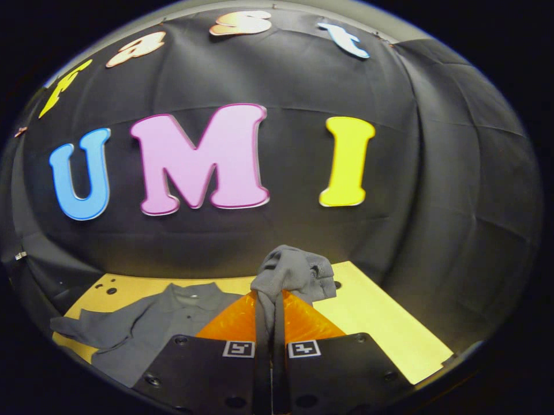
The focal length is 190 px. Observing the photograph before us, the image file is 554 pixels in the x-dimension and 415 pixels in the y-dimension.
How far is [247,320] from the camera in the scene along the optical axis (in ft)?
0.28

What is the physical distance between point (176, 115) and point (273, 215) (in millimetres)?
400

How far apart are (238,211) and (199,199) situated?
0.349ft

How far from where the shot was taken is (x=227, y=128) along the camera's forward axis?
0.39 metres

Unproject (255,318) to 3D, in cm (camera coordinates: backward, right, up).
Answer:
(-8.9, -1.1, -7.3)

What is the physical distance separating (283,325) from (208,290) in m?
0.55

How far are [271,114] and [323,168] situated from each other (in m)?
0.21

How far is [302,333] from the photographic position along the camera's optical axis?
0.235 feet

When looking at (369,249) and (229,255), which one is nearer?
(229,255)

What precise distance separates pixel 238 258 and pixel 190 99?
54.1cm

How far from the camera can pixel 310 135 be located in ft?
1.46

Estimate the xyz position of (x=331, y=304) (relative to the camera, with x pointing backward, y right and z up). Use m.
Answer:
(-0.452, 0.163, -0.316)

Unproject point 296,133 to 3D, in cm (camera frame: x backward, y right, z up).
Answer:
(-43.6, 5.1, 21.4)

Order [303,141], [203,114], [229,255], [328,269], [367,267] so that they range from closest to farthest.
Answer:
[328,269], [203,114], [303,141], [229,255], [367,267]

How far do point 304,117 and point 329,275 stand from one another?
426 mm

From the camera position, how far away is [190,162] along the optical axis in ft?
1.31

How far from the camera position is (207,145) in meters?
0.40

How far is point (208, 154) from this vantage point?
405 millimetres

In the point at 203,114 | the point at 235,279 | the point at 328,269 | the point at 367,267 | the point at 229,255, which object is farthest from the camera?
the point at 367,267

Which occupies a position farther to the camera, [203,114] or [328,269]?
[203,114]

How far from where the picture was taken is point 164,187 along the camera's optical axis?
404 millimetres

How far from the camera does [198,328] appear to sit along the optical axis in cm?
35.0

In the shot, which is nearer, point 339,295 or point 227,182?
point 227,182
